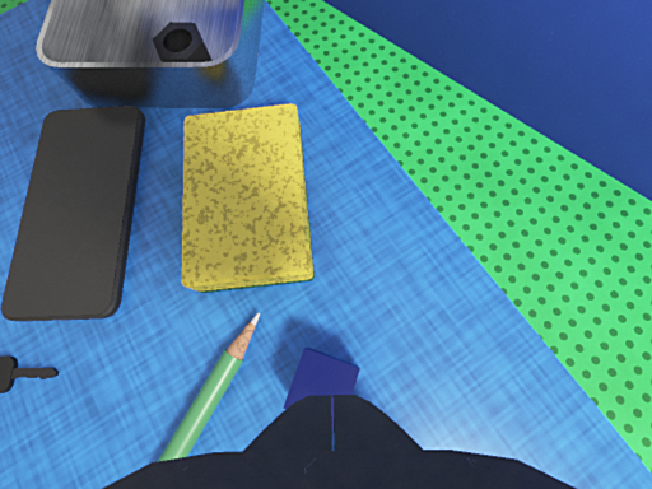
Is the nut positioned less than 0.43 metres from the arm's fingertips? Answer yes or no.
yes
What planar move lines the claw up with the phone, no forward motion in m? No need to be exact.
left: 0.16 metres, then up: 0.06 metres
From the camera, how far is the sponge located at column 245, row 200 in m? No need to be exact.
~0.20 metres
